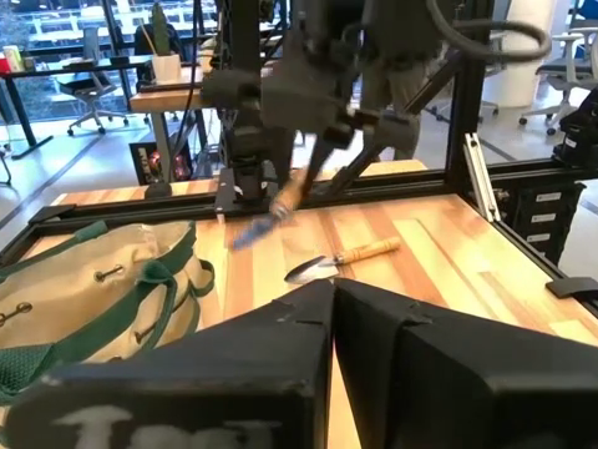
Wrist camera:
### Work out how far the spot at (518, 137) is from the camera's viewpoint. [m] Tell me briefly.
Roughly 3.36 meters.

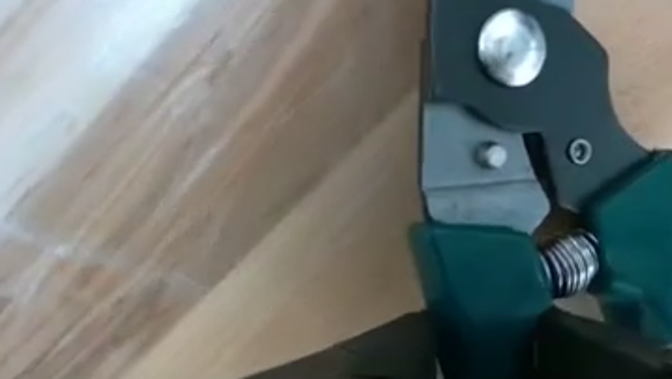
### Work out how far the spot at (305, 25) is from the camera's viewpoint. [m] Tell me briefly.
Roughly 0.12 meters.

